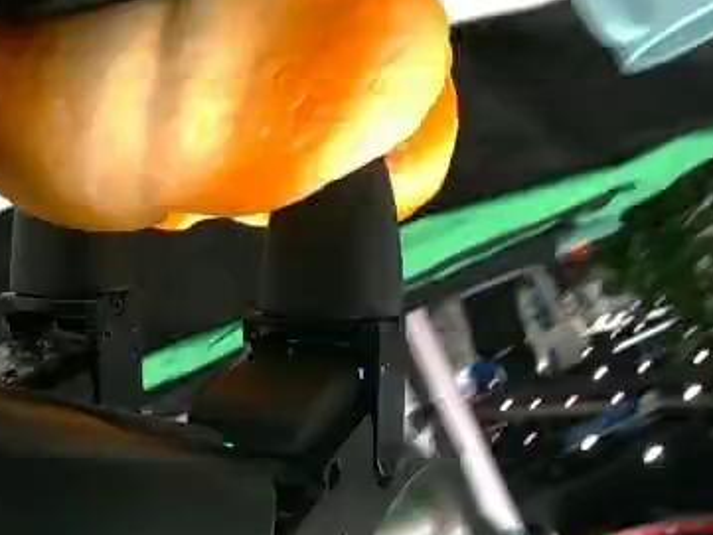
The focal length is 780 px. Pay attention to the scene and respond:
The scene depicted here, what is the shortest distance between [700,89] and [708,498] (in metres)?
4.629

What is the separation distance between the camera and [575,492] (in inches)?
207.31

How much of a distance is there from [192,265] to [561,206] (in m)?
0.477

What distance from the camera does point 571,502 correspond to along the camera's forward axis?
526.9 cm

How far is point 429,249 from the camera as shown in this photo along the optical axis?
0.927 metres

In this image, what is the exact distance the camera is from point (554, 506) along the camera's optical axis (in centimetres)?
532.0

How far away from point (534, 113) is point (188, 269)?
1.355 feet

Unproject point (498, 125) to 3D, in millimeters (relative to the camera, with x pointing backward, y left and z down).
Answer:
(-863, -153, -155)

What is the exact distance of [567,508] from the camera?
207.69 inches

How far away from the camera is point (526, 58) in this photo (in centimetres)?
87.7

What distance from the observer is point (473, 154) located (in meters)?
0.854

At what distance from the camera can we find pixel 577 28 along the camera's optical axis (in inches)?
35.10

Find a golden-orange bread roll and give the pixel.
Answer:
(218, 81)

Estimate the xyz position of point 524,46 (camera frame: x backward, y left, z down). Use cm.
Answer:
(-87.9, -18.4, -24.6)
